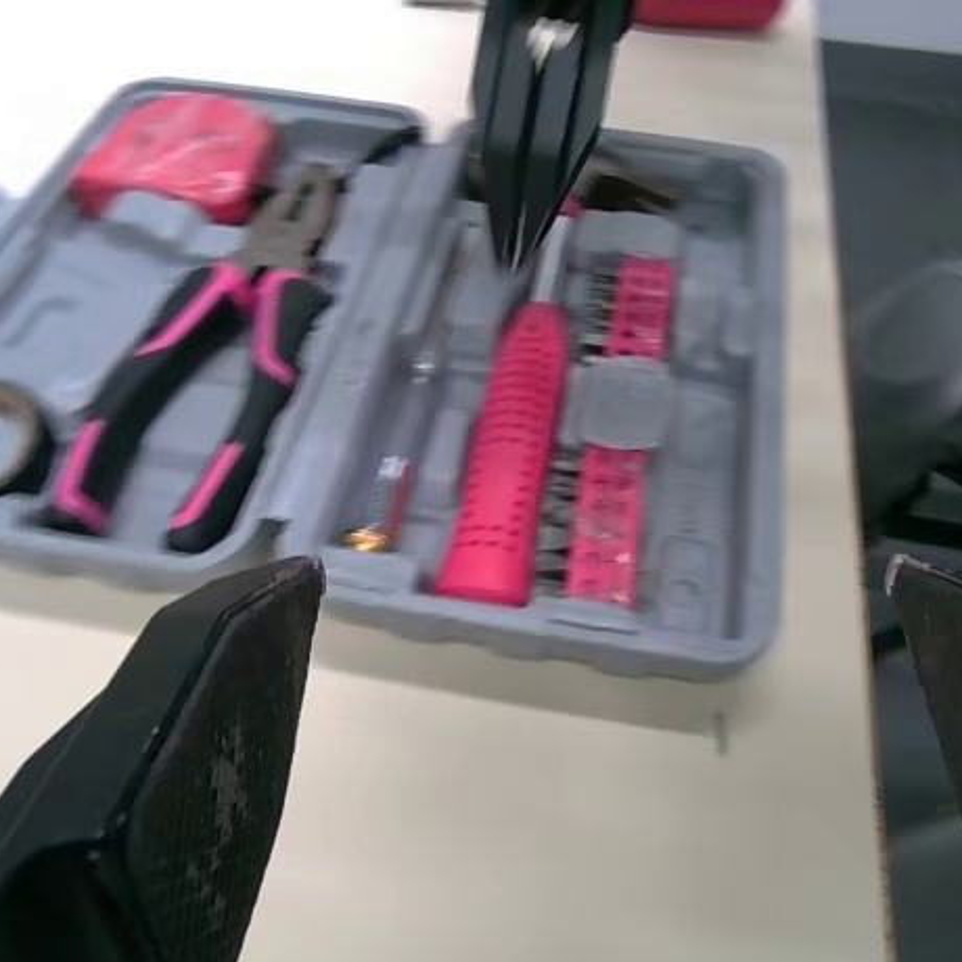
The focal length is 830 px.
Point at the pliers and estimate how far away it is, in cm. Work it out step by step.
Pixel: (538, 88)
Edge pixels: (476, 107), (597, 141)
Size in the image = √((597 − 476)² + (141 − 107)²) = 126 px
True size ≈ 3.0 cm
Depth = focal length × true size ÷ size in the image = 830 × 3.0 ÷ 126 = 19.8 cm
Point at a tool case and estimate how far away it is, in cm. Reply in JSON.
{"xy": [55, 291], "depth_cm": 26.2}
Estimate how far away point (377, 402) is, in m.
0.226
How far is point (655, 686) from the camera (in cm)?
20.0
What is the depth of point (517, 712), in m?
0.197
